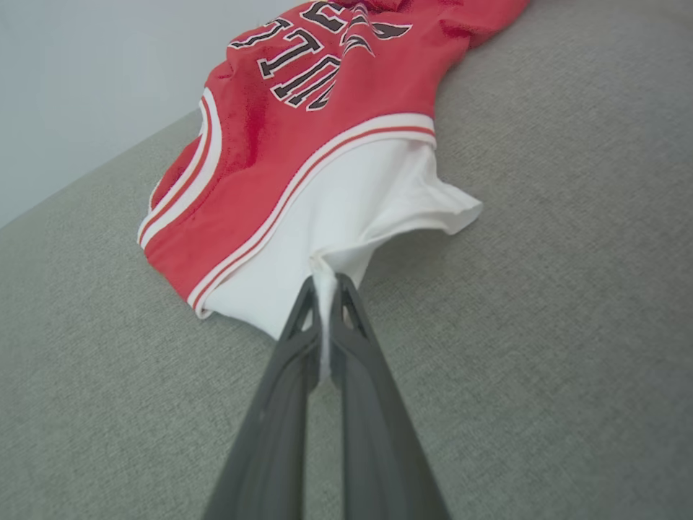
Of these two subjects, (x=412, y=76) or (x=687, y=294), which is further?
(x=412, y=76)

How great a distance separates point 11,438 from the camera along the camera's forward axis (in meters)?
0.166

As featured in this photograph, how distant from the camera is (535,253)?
0.542ft

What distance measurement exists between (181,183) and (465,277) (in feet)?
0.584

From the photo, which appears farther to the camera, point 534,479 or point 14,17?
point 14,17

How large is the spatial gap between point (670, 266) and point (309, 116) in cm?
20.4

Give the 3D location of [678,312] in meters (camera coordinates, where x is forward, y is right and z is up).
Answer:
(0.143, 0.129, -0.020)

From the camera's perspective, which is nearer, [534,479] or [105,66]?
[534,479]

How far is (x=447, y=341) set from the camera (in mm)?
150

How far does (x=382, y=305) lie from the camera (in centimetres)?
16.3

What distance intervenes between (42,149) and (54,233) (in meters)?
0.272

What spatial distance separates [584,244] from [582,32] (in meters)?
0.186

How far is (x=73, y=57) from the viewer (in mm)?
408

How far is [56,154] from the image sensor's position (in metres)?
0.454

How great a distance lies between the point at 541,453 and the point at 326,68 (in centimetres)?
25.8

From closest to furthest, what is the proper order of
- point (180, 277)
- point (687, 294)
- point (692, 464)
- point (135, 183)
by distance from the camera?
point (692, 464) < point (687, 294) < point (180, 277) < point (135, 183)

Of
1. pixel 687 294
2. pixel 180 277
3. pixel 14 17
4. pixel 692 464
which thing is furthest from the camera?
pixel 14 17

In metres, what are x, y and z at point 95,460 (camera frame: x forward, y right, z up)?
(0.150, -0.112, -0.090)

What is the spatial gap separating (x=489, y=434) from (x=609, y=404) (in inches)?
1.72

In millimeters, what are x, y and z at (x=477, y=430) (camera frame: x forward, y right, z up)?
(132, 47, -61)

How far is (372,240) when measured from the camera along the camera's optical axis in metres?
0.131

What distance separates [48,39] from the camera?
0.385 metres

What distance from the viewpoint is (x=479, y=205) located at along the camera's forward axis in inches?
6.77
